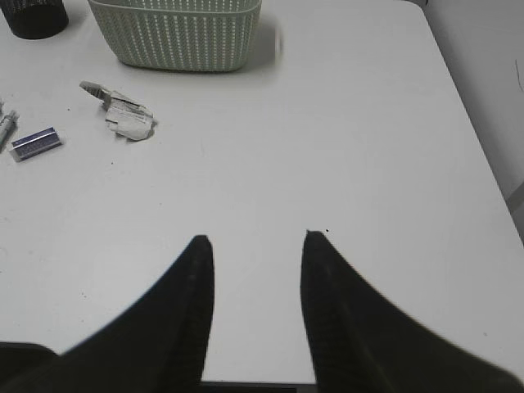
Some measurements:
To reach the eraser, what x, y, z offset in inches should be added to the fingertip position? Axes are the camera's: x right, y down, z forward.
(-9.1, -2.5, 11.6)
